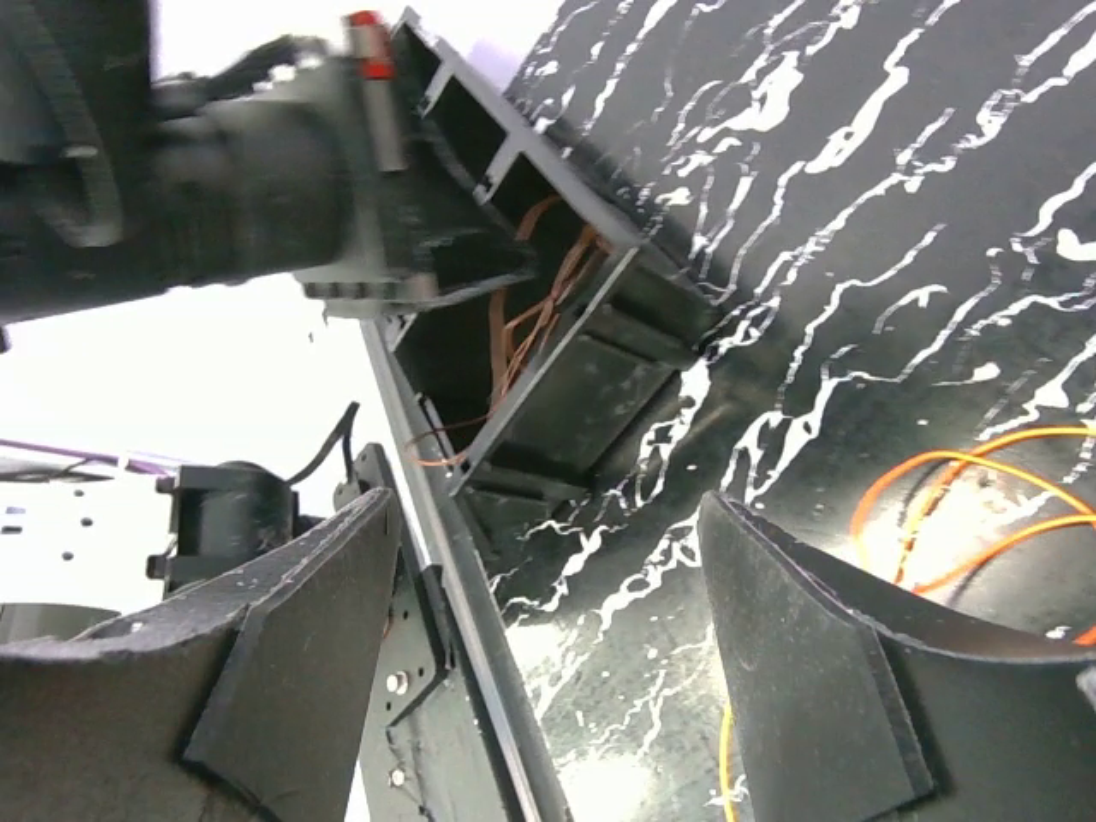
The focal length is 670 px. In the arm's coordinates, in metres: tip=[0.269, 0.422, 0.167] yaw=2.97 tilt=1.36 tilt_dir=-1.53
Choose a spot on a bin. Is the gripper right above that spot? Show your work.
Bin: pixel (583, 367)
Going straight down, the gripper lands at: (842, 582)
Error right in the picture: about -0.068 m
Error up in the picture: about 0.091 m
Picture right, in the arm's axes = (cos(yaw), sin(yaw)) = (cos(2.97), sin(2.97)) = (-0.985, 0.171)
Picture up, in the arm's axes = (-sin(yaw), cos(yaw)) = (-0.171, -0.985)
Move = error right * picture right + error up * picture up = -0.068 * (-0.985, 0.171) + 0.091 * (-0.171, -0.985) = (0.051, -0.101) m
Target = tip + move = (0.269, 0.422) + (0.051, -0.101) = (0.320, 0.321) m
Length of the move = sqrt(0.051^2 + (-0.101)^2) = 0.113 m
Lined up (within 0.02 m)? 0.113 >= 0.02, so no
